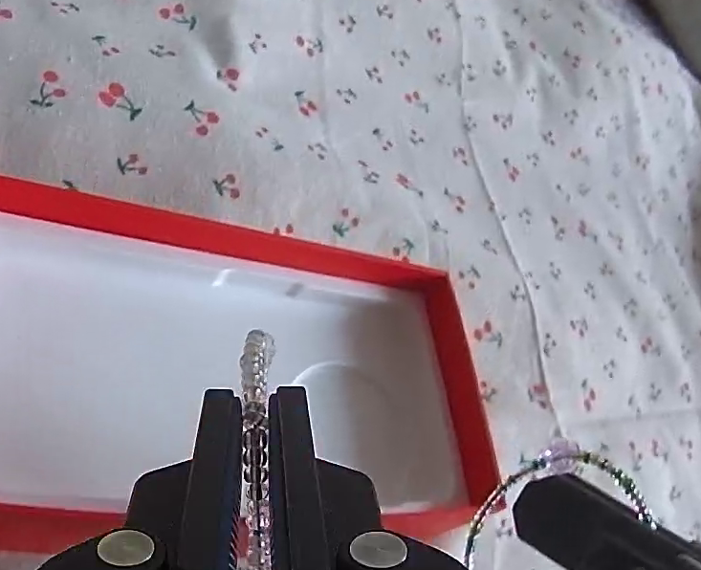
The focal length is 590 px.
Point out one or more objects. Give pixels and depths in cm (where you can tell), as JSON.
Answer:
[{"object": "clear beaded bracelet", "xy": [255, 365]}, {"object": "red box", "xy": [34, 515], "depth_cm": 14.2}]

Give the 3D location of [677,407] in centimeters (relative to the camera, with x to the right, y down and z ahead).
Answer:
(21.3, 8.2, 42.1)

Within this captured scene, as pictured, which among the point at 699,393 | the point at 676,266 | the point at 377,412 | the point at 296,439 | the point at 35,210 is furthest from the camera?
the point at 676,266

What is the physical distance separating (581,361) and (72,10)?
320 mm

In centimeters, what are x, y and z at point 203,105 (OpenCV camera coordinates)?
(-6.2, -7.7, 29.1)

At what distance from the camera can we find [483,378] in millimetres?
335

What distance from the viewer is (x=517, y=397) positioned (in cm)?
34.0

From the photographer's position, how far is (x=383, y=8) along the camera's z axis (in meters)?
0.412

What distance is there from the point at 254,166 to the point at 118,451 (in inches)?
5.86

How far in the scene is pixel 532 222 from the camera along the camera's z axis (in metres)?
0.425

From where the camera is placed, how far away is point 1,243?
0.185 meters

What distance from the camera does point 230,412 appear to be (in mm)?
110

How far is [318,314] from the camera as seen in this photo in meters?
0.248

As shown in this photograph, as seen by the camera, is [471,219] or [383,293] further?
[471,219]

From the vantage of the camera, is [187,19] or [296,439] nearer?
[296,439]

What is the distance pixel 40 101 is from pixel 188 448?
0.146 m

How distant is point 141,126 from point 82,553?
0.731 feet

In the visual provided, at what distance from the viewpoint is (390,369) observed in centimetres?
25.6
